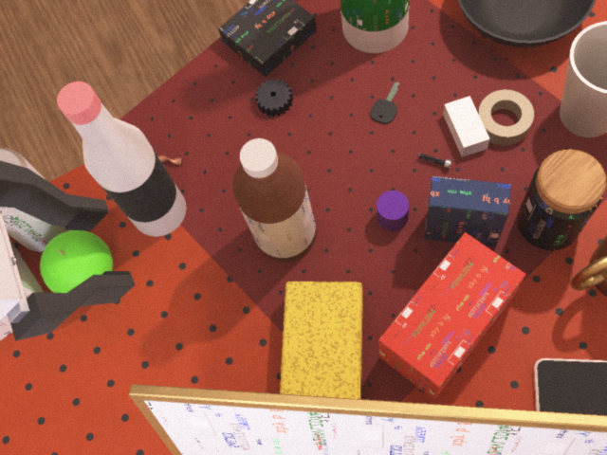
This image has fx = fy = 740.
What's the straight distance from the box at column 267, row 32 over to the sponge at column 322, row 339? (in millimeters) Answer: about 361 millimeters
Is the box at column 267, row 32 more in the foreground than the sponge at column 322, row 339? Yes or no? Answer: no
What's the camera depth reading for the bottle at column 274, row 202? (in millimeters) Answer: about 637 millimeters
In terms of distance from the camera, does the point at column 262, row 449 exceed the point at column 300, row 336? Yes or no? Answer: no
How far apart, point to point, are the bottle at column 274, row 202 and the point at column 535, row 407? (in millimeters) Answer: about 308 millimeters
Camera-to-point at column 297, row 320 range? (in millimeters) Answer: about 700 millimeters
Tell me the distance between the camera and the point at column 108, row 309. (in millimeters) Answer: about 764 millimeters
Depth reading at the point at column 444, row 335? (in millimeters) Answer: about 644 millimeters
